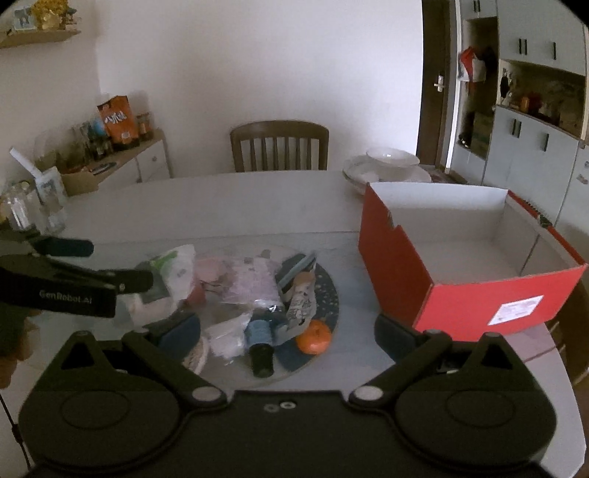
Operator: Please verify whether the lens is less than 50 centimetres from the spot at 200,74. Yes or no?
Robot: no
Operator: Estimate the distance that separates the spot at 200,74 and the spot at 105,116.
Robot: Estimated: 49.6 centimetres.
Operator: Of the spot at 113,236 and the spot at 282,24, which sits deeper in the scene?
Robot: The spot at 282,24, it's more distant.
Operator: Distance of the spot at 105,116 from the lens?
Robot: The depth is 95.1 centimetres.
Operator: From where this photo was taken, how far away is the spot at 314,128?
Robot: 114.3 centimetres.
